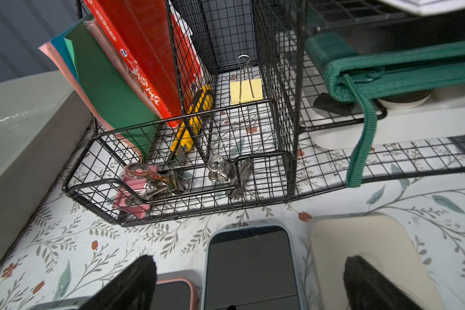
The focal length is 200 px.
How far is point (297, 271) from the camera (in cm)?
16.3
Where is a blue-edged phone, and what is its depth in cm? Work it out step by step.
Position in the image: (250, 273)
Edges: (205, 279), (295, 279)
Apparent span = 295 - 205 = 90 px
Real span ~ 7.1 cm
Depth = focal length * real span / apparent span = 200 * 7.1 / 90 = 15.8 cm
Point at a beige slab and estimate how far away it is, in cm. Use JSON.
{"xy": [370, 242], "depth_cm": 16.6}
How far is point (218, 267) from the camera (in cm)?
16.5
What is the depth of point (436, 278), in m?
0.15
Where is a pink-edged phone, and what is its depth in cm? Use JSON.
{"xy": [173, 304], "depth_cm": 15.3}
